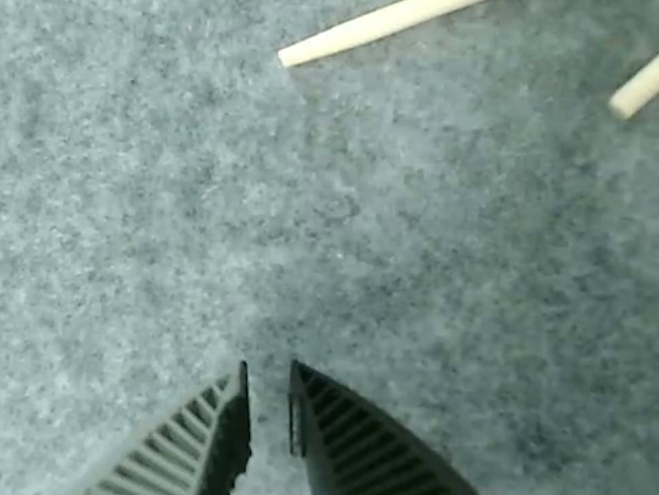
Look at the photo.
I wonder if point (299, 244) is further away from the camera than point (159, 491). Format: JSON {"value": true}
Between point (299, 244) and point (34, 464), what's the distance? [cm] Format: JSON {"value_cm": 8.2}
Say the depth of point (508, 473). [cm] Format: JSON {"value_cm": 13.7}
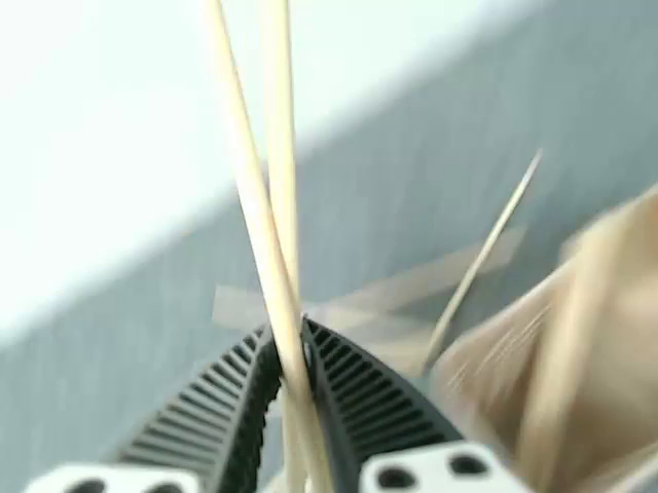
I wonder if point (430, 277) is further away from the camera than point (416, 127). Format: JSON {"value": false}
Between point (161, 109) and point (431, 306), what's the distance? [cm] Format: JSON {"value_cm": 30.8}
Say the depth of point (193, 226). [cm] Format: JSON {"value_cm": 40.6}
